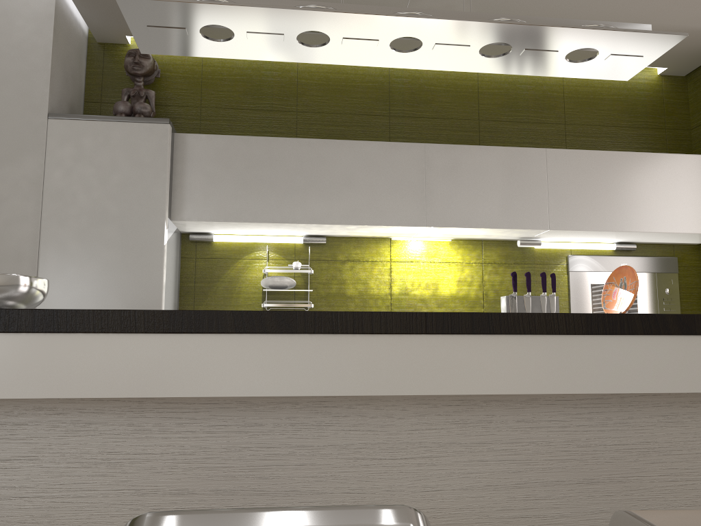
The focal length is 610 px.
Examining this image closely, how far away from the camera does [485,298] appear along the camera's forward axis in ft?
11.0

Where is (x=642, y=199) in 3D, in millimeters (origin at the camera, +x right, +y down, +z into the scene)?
(1531, -332, 3183)

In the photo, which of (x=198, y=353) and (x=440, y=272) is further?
(x=440, y=272)

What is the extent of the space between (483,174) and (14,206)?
221 cm

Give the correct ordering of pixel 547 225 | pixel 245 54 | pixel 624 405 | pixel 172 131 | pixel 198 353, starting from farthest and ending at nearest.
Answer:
pixel 547 225
pixel 172 131
pixel 245 54
pixel 624 405
pixel 198 353

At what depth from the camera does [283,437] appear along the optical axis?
5.17ft

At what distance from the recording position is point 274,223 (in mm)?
2944

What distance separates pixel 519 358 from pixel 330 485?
585 mm

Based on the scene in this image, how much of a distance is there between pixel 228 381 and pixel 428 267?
82.6 inches

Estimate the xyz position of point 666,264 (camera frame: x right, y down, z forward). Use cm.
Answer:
(182, 1, 350)

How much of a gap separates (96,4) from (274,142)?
1069 millimetres

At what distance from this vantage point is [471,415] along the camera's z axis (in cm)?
164

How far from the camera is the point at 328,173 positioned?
9.83ft

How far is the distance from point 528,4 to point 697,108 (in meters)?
1.42

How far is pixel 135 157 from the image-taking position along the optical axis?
2763 millimetres

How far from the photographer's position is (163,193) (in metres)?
2.76

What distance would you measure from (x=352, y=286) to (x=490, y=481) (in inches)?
68.9

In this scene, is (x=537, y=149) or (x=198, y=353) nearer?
(x=198, y=353)

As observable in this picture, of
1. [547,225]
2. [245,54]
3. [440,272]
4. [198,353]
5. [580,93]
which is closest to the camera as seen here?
[198,353]

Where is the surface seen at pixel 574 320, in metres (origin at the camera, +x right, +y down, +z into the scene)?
(0.55, 0.14, 1.49)

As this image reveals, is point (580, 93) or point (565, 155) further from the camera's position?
point (580, 93)

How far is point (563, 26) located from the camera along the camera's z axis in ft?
5.89

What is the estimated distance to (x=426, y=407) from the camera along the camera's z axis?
1630 millimetres
